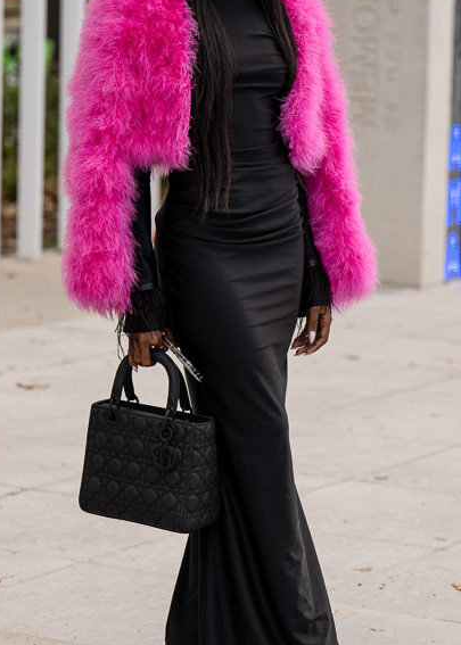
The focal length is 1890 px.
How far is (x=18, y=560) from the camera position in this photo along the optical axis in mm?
5828

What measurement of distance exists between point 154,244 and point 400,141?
7193 mm

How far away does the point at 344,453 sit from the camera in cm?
726

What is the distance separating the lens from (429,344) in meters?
9.69

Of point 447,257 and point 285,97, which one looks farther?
point 447,257

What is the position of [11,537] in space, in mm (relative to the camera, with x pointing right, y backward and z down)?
(-699, -6085, 687)

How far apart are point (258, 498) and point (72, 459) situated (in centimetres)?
290

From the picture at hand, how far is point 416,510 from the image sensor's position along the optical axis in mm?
6445

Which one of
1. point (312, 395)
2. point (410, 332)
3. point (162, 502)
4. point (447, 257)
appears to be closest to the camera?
point (162, 502)

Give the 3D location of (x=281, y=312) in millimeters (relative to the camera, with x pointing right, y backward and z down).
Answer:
(118, -4365, -24)

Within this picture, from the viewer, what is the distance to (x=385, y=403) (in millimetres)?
8185

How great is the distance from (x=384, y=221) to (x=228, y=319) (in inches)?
290

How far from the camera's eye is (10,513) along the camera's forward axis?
6353 millimetres

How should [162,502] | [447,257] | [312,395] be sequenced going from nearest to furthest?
[162,502]
[312,395]
[447,257]

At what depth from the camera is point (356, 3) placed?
11.4 meters

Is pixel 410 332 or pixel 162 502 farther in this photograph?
pixel 410 332

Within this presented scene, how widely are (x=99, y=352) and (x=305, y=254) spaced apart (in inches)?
195

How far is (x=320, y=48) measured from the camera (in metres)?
4.48

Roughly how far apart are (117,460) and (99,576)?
5.01ft

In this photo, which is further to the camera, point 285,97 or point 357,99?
point 357,99

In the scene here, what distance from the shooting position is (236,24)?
14.1ft

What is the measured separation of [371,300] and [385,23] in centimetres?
172

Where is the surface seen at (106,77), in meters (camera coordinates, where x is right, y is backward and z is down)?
(-0.28, -4.23, -0.55)
